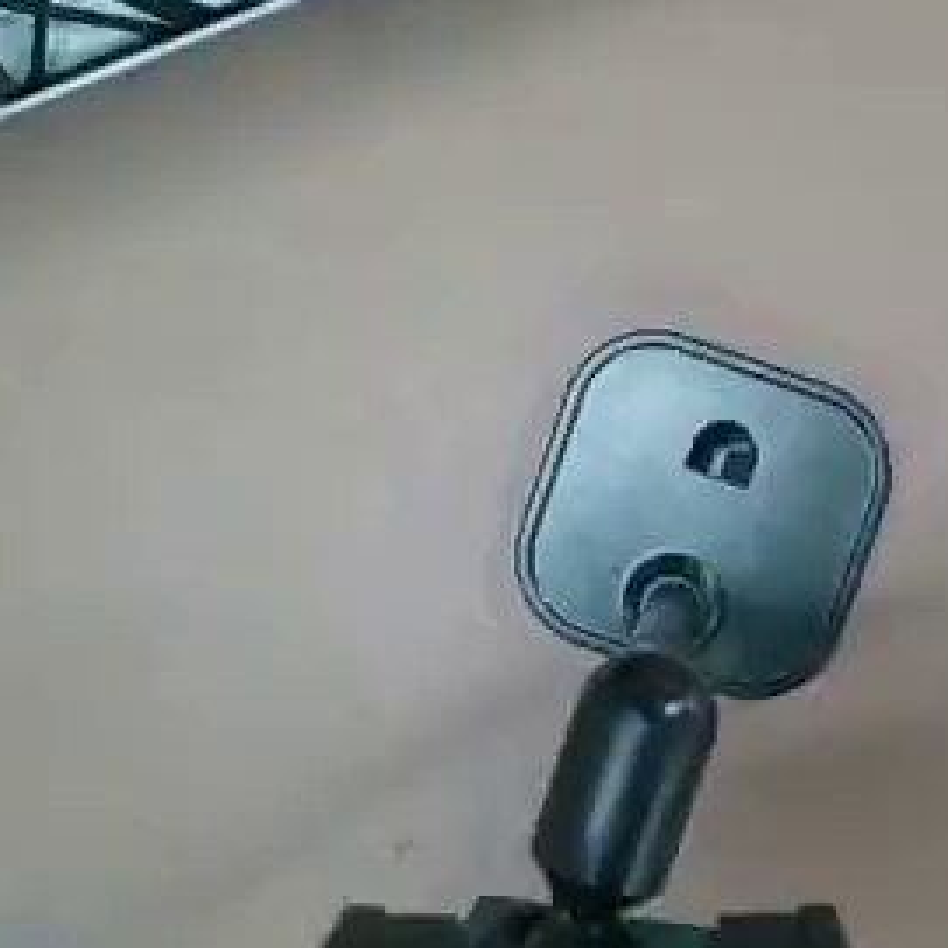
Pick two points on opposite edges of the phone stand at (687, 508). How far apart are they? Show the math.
Actual span: about 12.6 cm
Endpoints: (542, 459), (863, 568)
Span in pixels = sqrt((863 - 542)^2 + (568 - 459)^2) = 339 px
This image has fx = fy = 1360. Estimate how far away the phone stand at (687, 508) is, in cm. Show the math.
Distance from the camera = focal length * actual span / span in pixels = 1360 * 12.6 / 339 = 50.5 cm
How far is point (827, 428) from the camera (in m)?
0.499
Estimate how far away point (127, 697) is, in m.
0.521
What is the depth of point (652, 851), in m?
0.202
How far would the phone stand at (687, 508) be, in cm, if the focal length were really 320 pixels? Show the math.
Distance from the camera = focal length * actual span / span in pixels = 320 * 12.6 / 339 = 11.9 cm
